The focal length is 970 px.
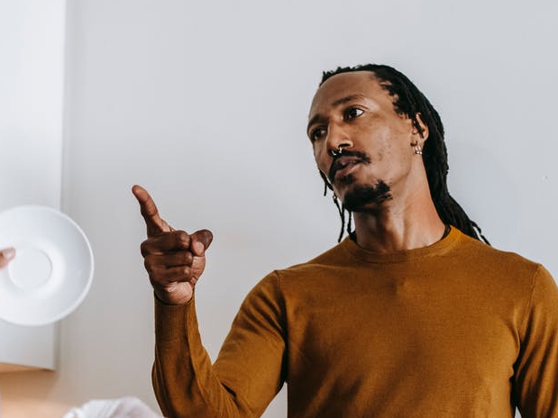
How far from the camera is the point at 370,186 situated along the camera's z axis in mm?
1805

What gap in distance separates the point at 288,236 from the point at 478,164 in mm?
425

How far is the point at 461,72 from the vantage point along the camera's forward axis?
205 centimetres

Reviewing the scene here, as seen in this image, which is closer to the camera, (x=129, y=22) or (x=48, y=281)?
(x=48, y=281)

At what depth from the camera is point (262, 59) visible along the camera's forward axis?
228 cm

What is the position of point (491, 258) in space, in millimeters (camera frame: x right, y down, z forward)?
(379, 90, 1778)

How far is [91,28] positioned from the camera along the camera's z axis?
2.55 m

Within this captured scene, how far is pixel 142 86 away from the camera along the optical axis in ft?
7.98

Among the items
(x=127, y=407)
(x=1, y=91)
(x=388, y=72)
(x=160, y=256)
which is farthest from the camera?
(x=1, y=91)

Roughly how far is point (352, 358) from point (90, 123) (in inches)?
43.6

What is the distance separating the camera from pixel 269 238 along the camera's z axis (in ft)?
7.00

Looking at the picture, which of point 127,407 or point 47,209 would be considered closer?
point 127,407

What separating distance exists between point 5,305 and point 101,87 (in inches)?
29.2

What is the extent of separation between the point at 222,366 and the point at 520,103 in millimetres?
806

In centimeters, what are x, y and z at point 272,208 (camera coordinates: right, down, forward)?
(-1, 0, 215)

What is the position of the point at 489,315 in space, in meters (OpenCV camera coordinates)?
(0.36, 0.18, 1.69)

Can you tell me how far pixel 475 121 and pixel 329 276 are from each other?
0.47 m

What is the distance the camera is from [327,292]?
179 cm

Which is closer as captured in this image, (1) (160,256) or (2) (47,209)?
(1) (160,256)

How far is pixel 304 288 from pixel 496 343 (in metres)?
0.36

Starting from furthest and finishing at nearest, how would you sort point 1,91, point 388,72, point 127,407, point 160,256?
point 1,91
point 388,72
point 160,256
point 127,407

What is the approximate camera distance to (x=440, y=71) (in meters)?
2.06

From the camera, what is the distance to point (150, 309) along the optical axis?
226cm
